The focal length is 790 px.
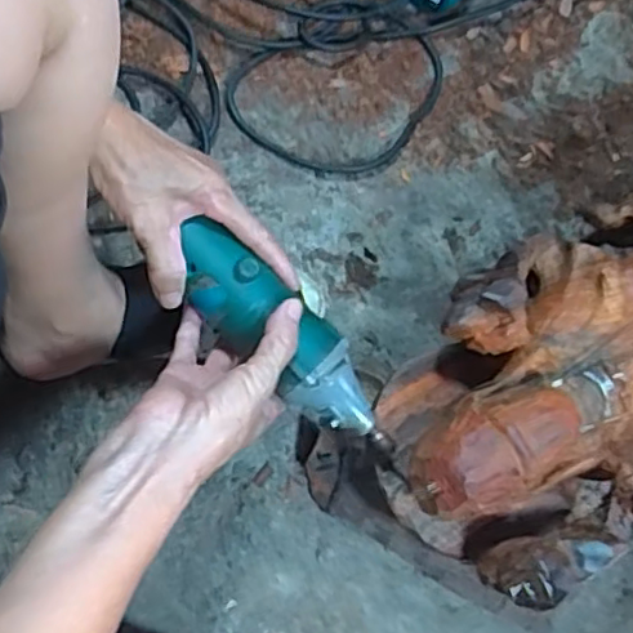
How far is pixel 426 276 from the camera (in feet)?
2.169

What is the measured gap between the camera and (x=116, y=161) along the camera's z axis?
0.445 meters

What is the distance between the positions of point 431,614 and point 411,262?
275 mm

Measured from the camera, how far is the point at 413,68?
70.1 cm

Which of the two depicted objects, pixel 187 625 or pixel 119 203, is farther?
pixel 187 625

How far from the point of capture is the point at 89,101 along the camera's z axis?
1.008ft

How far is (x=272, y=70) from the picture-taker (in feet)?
2.236

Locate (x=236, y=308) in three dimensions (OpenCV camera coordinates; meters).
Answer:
(-0.050, -0.005, 0.486)

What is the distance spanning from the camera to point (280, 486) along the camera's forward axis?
603mm

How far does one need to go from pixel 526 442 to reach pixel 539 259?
0.468ft

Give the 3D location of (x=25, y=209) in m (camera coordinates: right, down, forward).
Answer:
(-0.139, -0.051, 0.365)

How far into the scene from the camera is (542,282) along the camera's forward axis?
0.549m

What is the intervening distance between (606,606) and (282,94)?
0.479 meters

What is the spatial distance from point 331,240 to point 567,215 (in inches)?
7.99

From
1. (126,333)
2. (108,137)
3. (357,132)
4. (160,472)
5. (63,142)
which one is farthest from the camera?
(357,132)

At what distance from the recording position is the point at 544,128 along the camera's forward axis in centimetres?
70.5

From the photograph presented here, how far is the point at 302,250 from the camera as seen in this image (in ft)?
2.132

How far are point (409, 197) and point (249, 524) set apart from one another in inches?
11.75

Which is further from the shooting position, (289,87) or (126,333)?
(289,87)

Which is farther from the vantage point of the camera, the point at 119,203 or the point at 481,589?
the point at 481,589

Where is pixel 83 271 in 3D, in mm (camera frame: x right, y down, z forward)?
(-146, -28, 482)

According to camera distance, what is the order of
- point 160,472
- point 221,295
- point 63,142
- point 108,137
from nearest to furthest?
point 63,142, point 160,472, point 108,137, point 221,295

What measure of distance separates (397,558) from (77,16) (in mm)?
465
